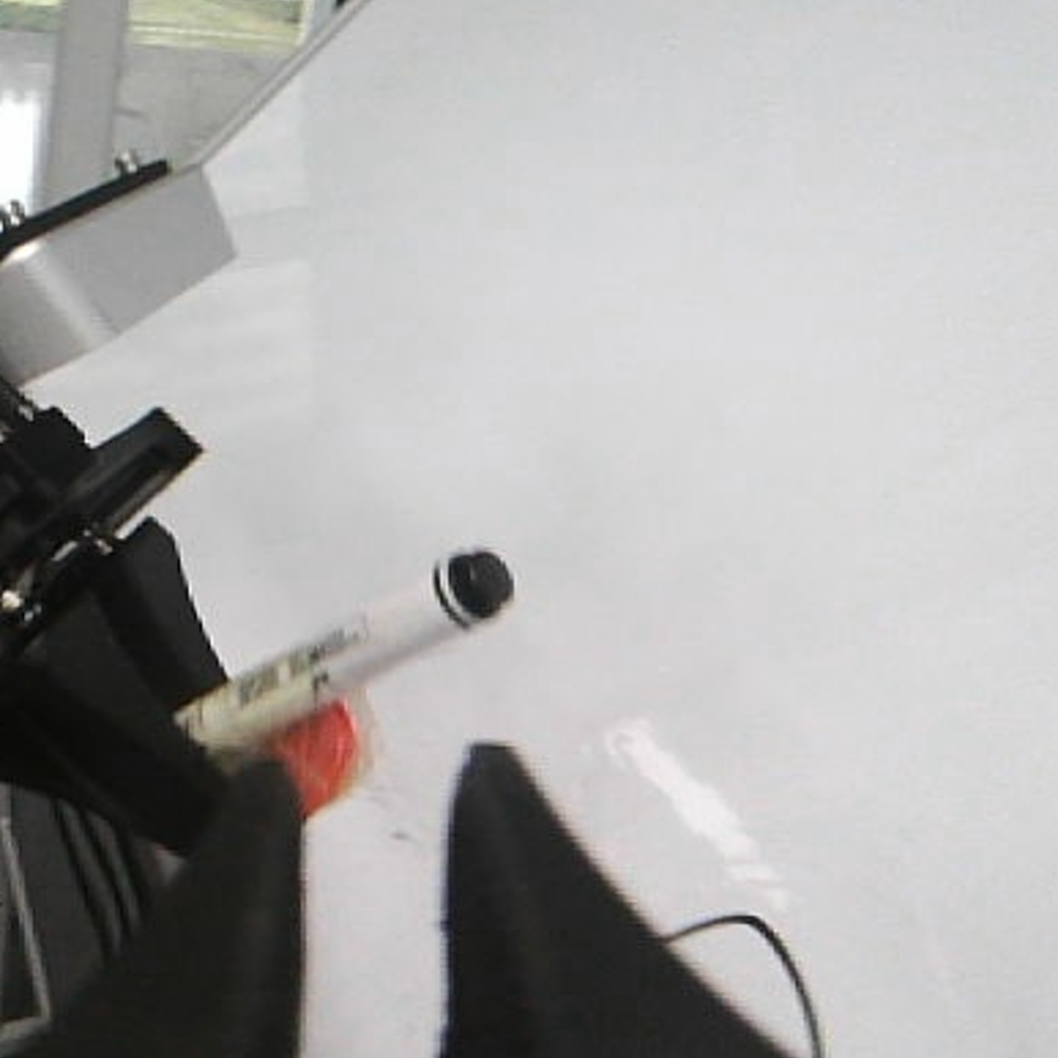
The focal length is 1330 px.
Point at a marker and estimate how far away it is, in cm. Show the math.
Position in the image: (468, 589)
Edges: (201, 740), (505, 567)
Apparent size = sqrt((505 - 201)**2 + (740 - 567)**2) = 350 px
Physical size ~ 8.1 cm
Depth = focal length * physical size / apparent size = 1330 * 8.1 / 350 = 30.8 cm
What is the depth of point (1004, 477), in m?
0.41
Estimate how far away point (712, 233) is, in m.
0.53
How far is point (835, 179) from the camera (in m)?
0.49
